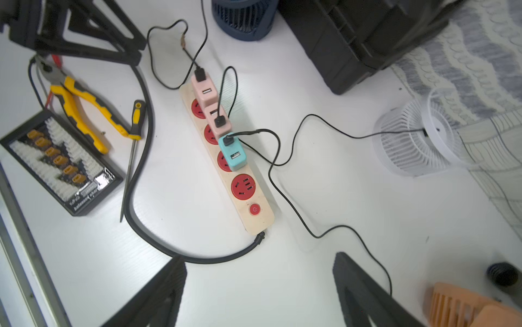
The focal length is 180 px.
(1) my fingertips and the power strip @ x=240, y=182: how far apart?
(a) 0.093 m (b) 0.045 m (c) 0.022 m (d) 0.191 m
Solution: d
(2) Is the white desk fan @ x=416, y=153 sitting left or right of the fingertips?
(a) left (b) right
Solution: b
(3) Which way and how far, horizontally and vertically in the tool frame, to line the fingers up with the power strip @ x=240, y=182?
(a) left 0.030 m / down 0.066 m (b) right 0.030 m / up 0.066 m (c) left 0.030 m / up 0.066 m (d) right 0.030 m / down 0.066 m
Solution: a
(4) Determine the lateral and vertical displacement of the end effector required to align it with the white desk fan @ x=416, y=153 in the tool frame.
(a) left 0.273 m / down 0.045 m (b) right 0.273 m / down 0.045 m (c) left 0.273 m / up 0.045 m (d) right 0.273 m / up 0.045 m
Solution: b
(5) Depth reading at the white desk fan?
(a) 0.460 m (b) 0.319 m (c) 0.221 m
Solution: b
